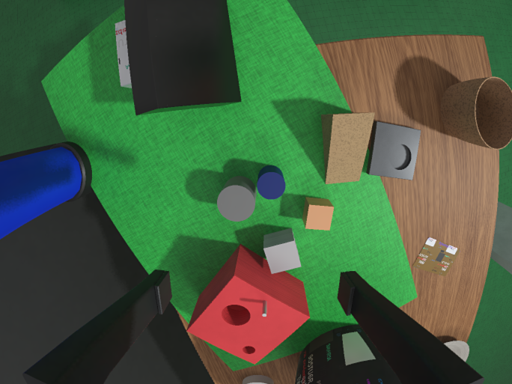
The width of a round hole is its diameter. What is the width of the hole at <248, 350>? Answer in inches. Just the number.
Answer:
0.7
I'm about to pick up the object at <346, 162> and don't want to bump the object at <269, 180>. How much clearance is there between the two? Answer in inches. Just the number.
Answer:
2.1
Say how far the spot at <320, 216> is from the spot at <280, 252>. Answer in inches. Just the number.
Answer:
2.5
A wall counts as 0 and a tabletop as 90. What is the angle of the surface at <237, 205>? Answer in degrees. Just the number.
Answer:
90
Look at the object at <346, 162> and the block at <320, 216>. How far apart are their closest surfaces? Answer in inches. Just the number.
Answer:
0.8
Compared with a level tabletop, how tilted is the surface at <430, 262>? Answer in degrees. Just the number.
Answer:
0
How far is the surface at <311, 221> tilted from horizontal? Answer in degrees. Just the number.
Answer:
0
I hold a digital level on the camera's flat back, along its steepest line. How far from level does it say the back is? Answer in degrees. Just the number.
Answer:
16
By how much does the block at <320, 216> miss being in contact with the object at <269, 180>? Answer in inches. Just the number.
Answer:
1.4
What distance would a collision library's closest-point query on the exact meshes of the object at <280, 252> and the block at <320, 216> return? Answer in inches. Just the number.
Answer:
0.7
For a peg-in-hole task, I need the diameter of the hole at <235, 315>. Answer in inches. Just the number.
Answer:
1.4
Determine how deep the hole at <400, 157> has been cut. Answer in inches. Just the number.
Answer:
0.2
